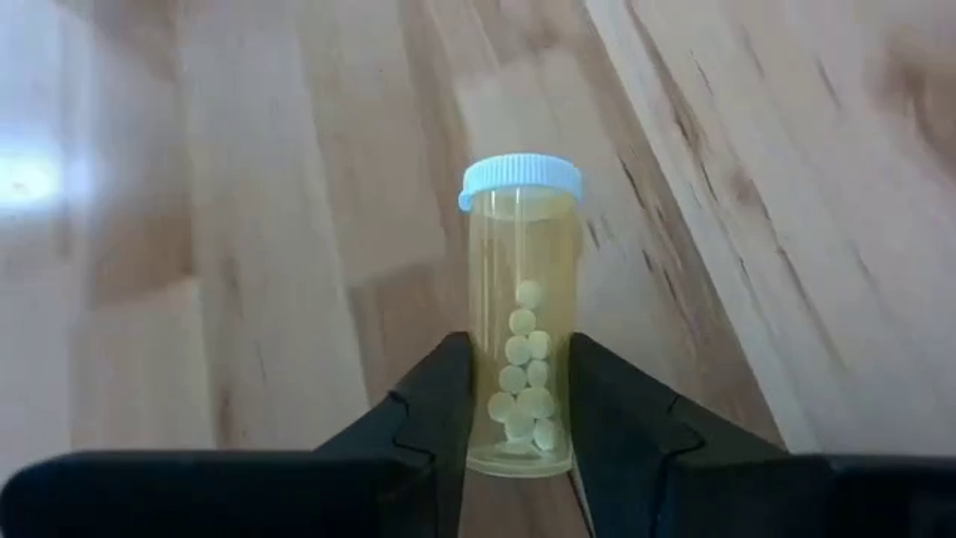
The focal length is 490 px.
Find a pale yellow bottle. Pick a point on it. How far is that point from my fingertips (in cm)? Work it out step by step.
Where the fingertips would meet: pixel (526, 358), depth ≈ 11.0 cm
Pale yellow bottle: pixel (519, 199), depth ≈ 10.2 cm
Ahead = object depth − fingertip depth = 10.2 − 11.0 = -0.8 cm
Right of the fingertips ≈ -0.2 cm
Down from the fingertips ≈ -3.5 cm
Straight-line distance = √(ahead² + right² + down²) = √((-0.8)² + (-0.2)² + (-3.5)²) = 3.6 cm
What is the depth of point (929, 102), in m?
0.115
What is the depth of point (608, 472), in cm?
7.8
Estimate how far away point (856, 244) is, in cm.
11.0
